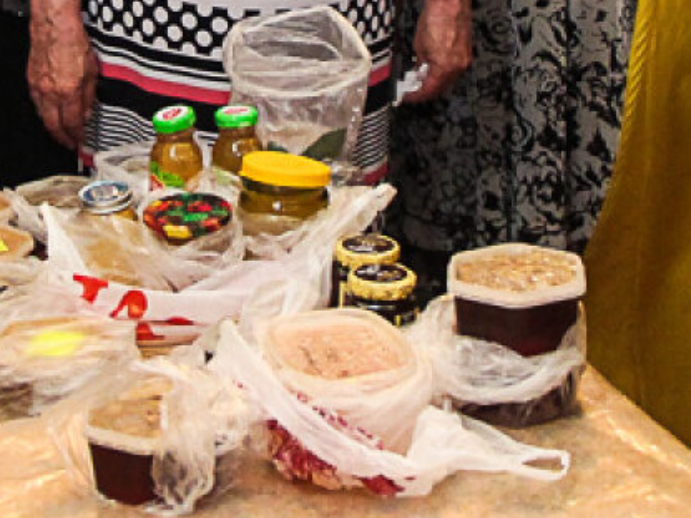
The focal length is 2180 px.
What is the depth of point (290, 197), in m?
2.414
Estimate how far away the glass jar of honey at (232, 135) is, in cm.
257.6
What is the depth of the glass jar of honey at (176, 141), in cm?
249.0
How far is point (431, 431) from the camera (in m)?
1.930
